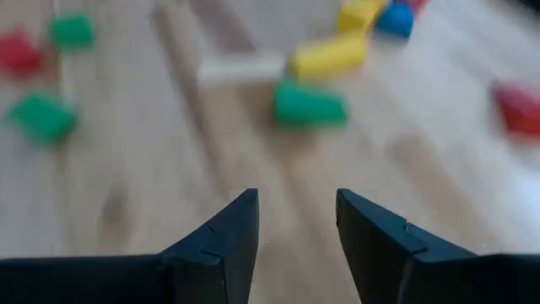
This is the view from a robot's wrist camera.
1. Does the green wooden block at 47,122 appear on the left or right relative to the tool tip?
Left.
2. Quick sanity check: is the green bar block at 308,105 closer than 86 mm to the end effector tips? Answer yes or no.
No.
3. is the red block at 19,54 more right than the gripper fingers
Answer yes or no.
No.
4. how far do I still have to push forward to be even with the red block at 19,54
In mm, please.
143 mm.
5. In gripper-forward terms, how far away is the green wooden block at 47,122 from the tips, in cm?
9.2 cm.
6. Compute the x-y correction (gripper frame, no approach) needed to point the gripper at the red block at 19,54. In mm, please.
Left: 221 mm, up: 52 mm.
